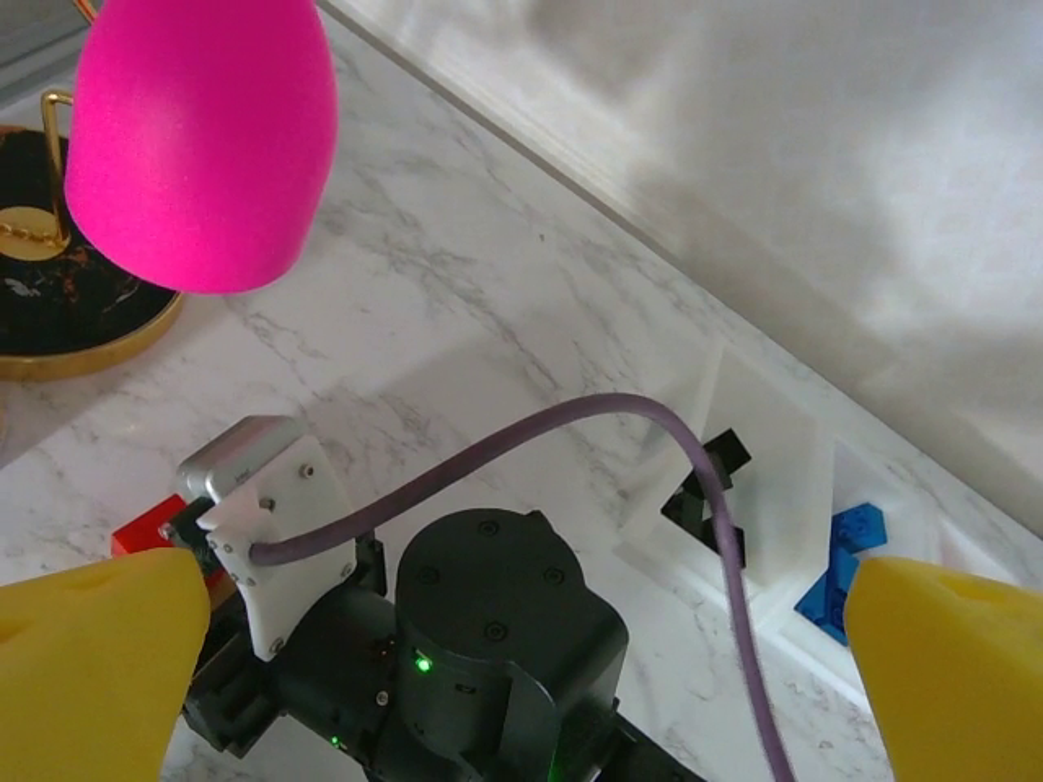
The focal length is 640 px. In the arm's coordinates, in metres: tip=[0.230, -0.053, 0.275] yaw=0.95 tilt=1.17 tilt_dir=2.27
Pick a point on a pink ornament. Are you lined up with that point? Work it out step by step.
Pink ornament: pixel (204, 139)
Where the gripper would land if it went straight down: (225, 727)
Error right in the image: about -0.074 m
Error up in the image: about 0.139 m
Image right, in the arm's axes = (cos(yaw), sin(yaw)) = (cos(0.95), sin(0.95)) = (0.582, 0.813)
Image up, in the arm's axes = (-sin(yaw), cos(yaw)) = (-0.813, 0.582)
Move = error right * image right + error up * image up = -0.074 * (0.582, 0.813) + 0.139 * (-0.813, 0.582) = (-0.156, 0.021) m
Goal = tip + move = (0.230, -0.053) + (-0.156, 0.021) = (0.074, -0.032) m
Distance to move = sqrt((-0.156)^2 + 0.021^2) = 0.157 m
Lined up (within 0.02 m)? 0.157 >= 0.02, so no
